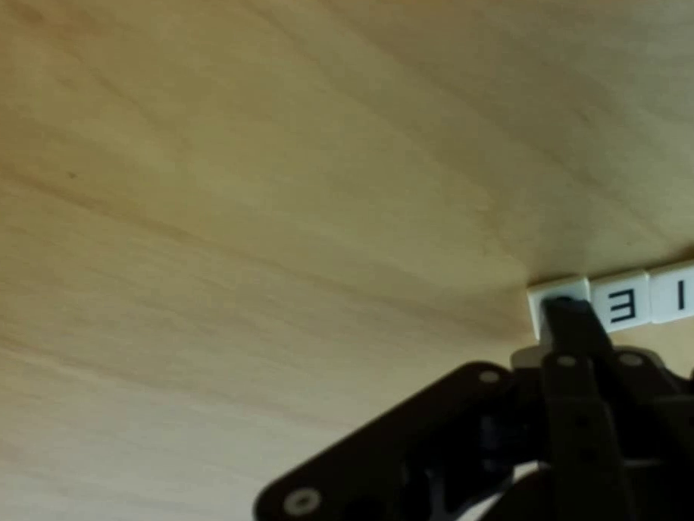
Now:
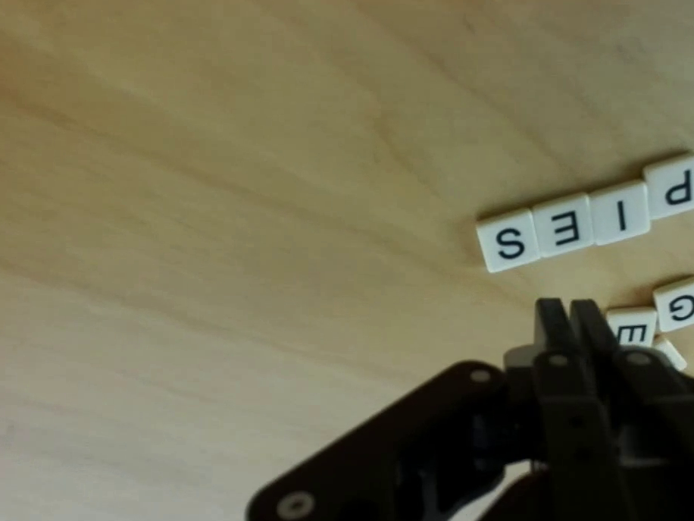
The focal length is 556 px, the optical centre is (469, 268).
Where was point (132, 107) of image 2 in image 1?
[249, 218]
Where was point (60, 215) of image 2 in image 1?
[174, 324]
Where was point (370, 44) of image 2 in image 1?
[485, 142]
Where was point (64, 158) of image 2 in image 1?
[180, 271]
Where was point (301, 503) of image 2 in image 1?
on the gripper
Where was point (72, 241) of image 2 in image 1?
[184, 347]
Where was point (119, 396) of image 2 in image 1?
[222, 490]
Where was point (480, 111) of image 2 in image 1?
[592, 198]
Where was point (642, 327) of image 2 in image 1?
out of view
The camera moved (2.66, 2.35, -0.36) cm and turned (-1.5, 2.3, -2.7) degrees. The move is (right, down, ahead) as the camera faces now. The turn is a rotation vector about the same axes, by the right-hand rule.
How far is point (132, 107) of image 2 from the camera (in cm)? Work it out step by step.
Same point in image 1: (249, 218)
Lens distortion: small
Corrected for the turn = (249, 218) rotated by (1.5, -2.3, 2.7) degrees = (225, 191)
Shift in x = 225 - 132 = 93 px
Pixels from centre = 225 - 469 = -244 px
Depth = (focal length × move right - pixels from centre × move ahead) / shift = (556 × 2.66 - (-244) × (-0.36)) / 93 = (1478.96 - 87.84) / 93 = 1391.12 / 93 = 15.0 cm
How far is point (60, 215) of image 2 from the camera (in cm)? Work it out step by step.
Same point in image 1: (174, 324)
Lens distortion: small
Corrected for the turn = (174, 324) rotated by (1.5, -2.3, 2.7) degrees = (143, 296)
Shift in x = 143 - 60 = 83 px
Pixels from centre = 143 - 469 = -326 px
Depth = (focal length × move right - pixels from centre × move ahead) / shift = (556 × 2.66 - (-326) × (-0.36)) / 83 = (1478.96 - 117.36) / 83 = 1361.6 / 83 = 16.4 cm
